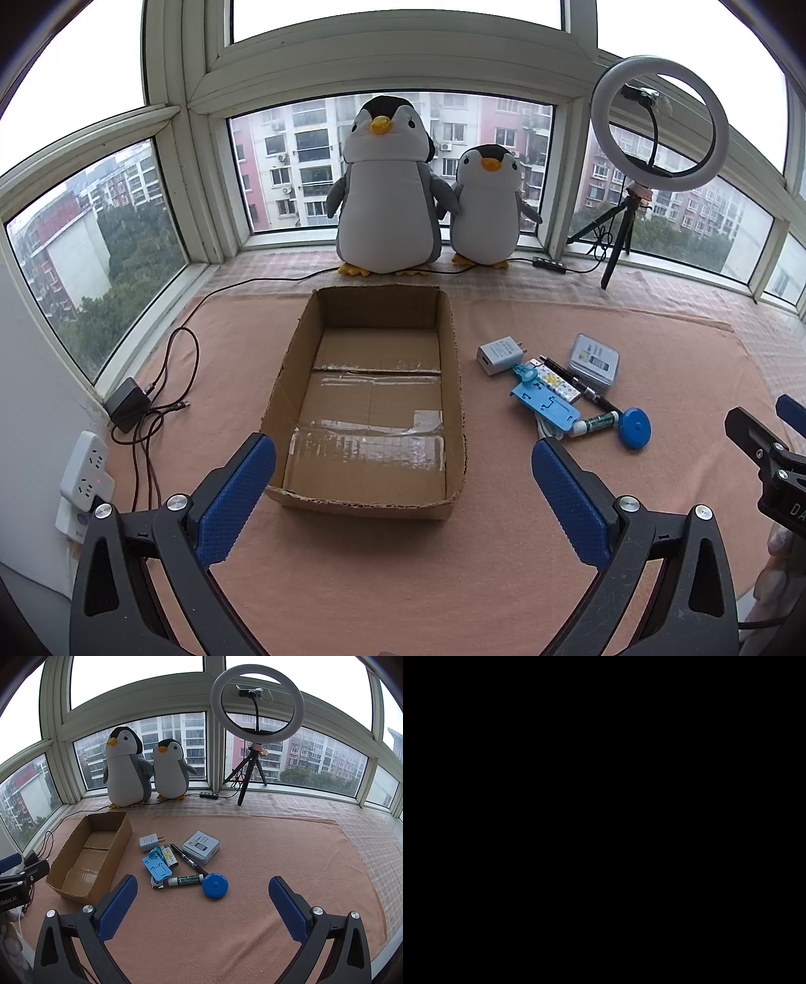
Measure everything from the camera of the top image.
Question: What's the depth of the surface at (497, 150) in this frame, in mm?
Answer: 409 millimetres

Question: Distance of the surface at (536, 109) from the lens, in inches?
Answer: 16.1 inches

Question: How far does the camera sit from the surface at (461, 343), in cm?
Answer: 40.4 centimetres

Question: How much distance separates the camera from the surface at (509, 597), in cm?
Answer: 18.9 centimetres

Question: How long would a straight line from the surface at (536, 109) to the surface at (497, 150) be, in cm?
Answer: 15.3 centimetres

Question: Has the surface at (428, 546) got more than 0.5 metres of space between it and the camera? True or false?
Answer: false

